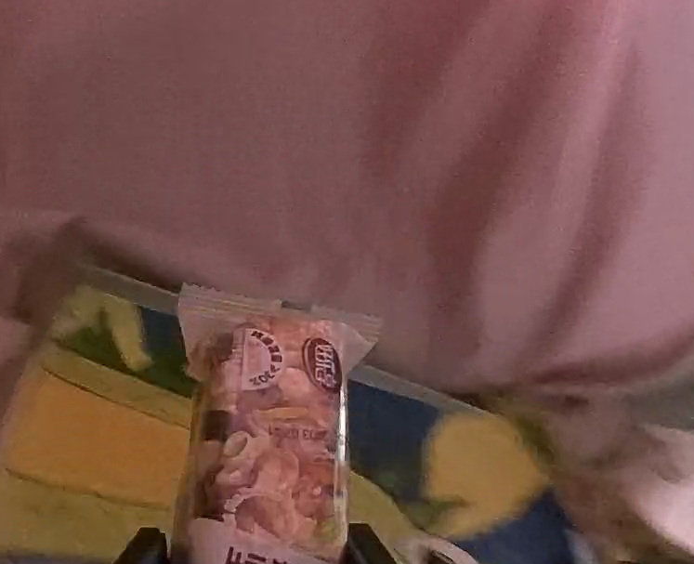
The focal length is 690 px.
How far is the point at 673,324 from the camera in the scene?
536 millimetres

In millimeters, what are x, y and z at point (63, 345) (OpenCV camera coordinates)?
(-166, 35, 380)

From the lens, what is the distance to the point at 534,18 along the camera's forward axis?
0.445 meters

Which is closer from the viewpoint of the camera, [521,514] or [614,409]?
[521,514]

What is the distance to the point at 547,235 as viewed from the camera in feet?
1.609

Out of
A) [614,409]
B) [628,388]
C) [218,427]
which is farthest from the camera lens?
[614,409]

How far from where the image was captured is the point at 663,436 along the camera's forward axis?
60.9cm

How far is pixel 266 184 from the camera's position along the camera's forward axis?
1.655 feet

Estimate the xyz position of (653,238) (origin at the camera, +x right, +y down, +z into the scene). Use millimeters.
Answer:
(240, -40, 504)

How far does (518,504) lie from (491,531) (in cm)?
4.5

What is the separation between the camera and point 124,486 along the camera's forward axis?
29.7 cm

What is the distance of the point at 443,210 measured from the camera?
505 millimetres

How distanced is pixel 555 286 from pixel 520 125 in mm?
125

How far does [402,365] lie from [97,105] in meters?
0.298

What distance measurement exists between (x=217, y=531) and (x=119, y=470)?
0.635 ft

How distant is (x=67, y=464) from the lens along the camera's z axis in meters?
0.291

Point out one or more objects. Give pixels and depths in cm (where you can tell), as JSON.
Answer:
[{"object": "colourful box", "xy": [98, 437], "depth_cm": 32.1}, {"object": "crinkly clear-wrapped nut bar", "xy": [268, 467]}]

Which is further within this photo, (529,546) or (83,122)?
(83,122)
